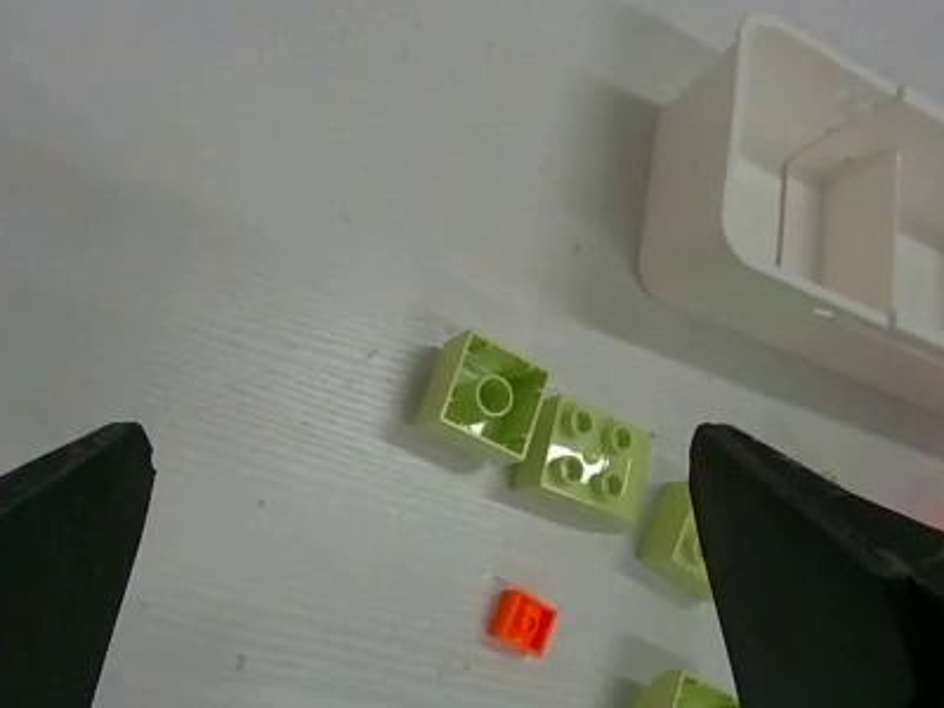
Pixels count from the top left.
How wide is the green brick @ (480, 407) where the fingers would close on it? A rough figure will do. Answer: About 36 mm, judging by the image.
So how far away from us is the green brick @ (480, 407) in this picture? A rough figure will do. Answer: The camera is 283 mm from the green brick @ (480, 407).
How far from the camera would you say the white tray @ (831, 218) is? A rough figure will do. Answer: About 391 mm.
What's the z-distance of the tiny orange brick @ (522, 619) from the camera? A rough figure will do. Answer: 289 mm from the camera.
